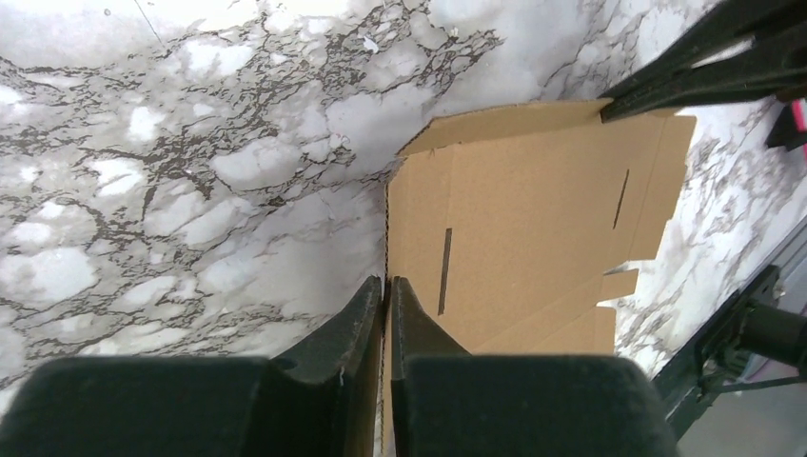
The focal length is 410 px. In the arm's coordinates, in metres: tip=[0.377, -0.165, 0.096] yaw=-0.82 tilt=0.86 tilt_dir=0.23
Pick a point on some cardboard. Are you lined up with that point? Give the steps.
Cardboard: at (533, 190)
Going straight down, the gripper lands at: (315, 248)
Offset right in the picture ≈ 0.124 m
Offset up in the picture ≈ 0.028 m
Picture right, in the arm's axes = (cos(yaw), sin(yaw)) = (cos(-0.82), sin(-0.82)) = (0.682, -0.731)
Picture up, in the arm's axes = (-sin(yaw), cos(yaw)) = (0.731, 0.682)
Move = offset right × picture right + offset up × picture up = 0.124 × (0.682, -0.731) + 0.028 × (0.731, 0.682) = (0.105, -0.072) m
Target = tip + move = (0.377, -0.165) + (0.105, -0.072) = (0.482, -0.237) m
Distance to move = √(0.105² + (-0.072)²) = 0.127 m
Lined up (within 0.02 m)? 0.127 ≥ 0.02, so no
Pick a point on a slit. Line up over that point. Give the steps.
Slit: at (446, 247)
Going straight down, the gripper lands at: (315, 248)
Offset right in the picture ≈ 0.059 m
Offset up in the picture ≈ 0.001 m
Picture right, in the arm's axes = (cos(yaw), sin(yaw)) = (cos(-0.82), sin(-0.82)) = (0.682, -0.731)
Picture up, in the arm's axes = (-sin(yaw), cos(yaw)) = (0.731, 0.682)
Move = offset right × picture right + offset up × picture up = 0.059 × (0.682, -0.731) + 0.001 × (0.731, 0.682) = (0.041, -0.042) m
Target = tip + move = (0.377, -0.165) + (0.041, -0.042) = (0.418, -0.207) m
Distance to move = √(0.041² + (-0.042)²) = 0.059 m
Already lined up (within 0.02 m)? 0.059 ≥ 0.02, so no
